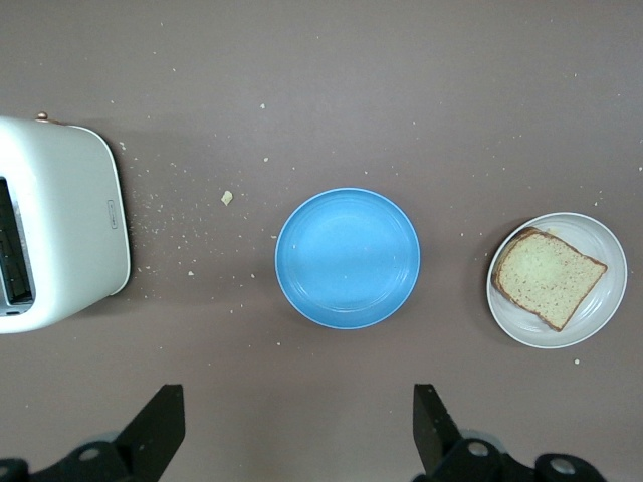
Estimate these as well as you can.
[request] Is it false that the toaster sits right of the photo's centre?
A. yes
B. no
[reply] A
[request] Is the toaster's pixel x-coordinate less than half the image width?
A. yes
B. no
[reply] A
